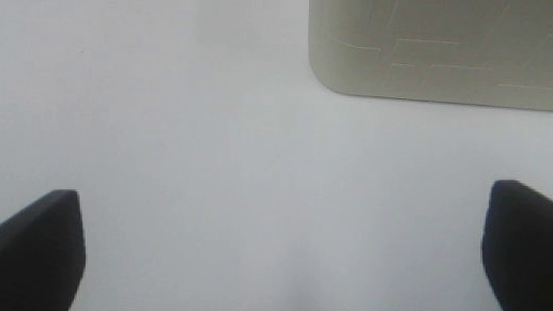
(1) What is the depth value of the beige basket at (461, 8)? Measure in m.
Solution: The depth is 0.281 m.
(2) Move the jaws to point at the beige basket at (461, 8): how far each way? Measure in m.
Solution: Translate 0.098 m to the right and 0.010 m up.
